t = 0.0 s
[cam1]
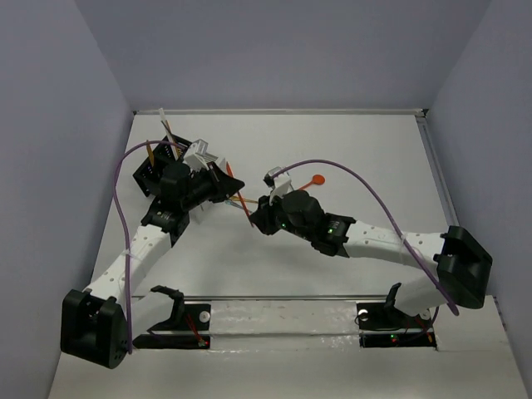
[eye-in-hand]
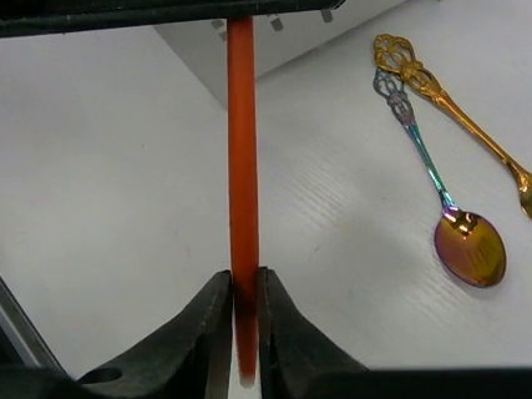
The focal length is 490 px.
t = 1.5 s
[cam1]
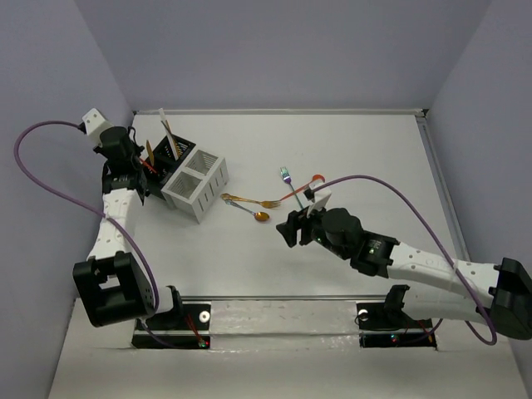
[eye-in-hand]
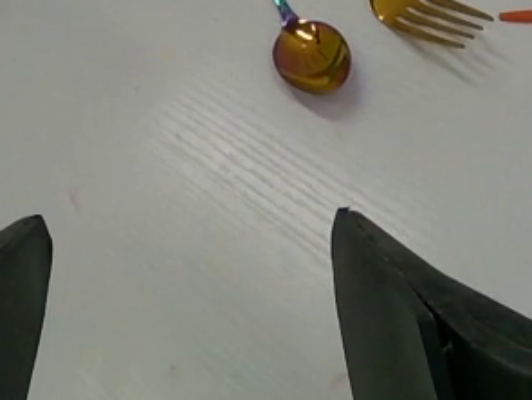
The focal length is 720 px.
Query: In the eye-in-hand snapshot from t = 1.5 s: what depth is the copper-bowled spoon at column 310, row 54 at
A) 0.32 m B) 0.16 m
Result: A)
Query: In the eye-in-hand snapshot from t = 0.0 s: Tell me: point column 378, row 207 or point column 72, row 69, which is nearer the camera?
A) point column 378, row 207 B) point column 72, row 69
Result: A)
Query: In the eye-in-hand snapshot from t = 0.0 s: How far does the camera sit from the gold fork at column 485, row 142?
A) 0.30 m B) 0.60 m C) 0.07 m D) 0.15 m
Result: A)
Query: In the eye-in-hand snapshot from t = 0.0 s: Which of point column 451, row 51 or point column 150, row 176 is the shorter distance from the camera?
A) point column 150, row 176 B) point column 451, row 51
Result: B)
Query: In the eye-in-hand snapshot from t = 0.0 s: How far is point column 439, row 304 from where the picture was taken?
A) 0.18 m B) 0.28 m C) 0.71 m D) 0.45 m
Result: B)
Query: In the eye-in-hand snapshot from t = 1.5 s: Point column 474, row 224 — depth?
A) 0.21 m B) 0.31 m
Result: B)
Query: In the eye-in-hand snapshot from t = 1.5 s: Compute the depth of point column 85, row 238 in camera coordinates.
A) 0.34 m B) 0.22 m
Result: A)
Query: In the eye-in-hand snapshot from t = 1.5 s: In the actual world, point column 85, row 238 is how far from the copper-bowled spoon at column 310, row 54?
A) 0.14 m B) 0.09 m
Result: A)
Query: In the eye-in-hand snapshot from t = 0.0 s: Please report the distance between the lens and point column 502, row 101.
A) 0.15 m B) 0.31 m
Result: B)
